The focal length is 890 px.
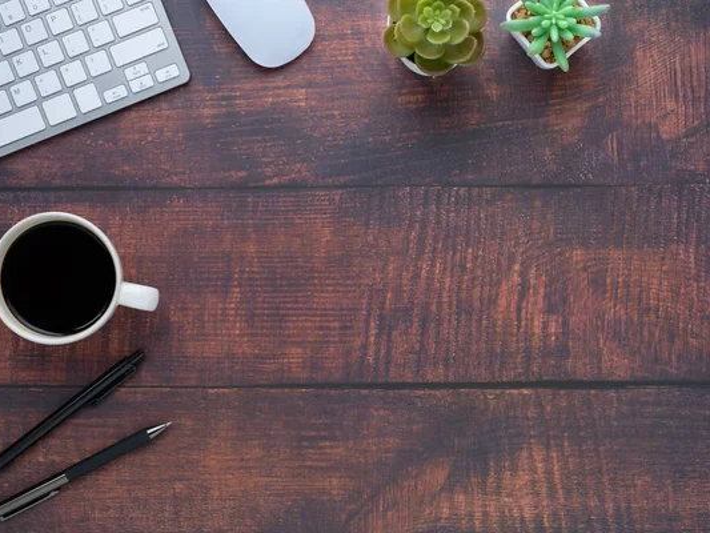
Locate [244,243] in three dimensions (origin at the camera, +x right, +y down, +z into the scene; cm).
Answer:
(-10, -2, 81)

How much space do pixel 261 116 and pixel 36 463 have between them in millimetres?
373

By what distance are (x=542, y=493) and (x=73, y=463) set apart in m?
0.43

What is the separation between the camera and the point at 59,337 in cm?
75

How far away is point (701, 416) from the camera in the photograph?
0.82m

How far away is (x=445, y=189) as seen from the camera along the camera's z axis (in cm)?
81

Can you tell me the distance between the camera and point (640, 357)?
2.68 feet

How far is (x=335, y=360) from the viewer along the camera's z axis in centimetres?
81

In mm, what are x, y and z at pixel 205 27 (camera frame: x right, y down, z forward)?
(-135, -217, 814)

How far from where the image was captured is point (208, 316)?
2.66 ft

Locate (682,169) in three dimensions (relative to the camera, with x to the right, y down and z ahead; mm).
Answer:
(301, -89, 817)

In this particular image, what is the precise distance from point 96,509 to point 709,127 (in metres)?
0.66

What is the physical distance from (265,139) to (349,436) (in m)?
0.28

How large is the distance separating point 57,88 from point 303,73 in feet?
0.71

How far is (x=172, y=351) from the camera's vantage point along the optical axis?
2.66 feet

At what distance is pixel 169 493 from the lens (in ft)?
2.66

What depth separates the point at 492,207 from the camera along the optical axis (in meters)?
0.81

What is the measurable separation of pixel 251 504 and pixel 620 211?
1.41ft
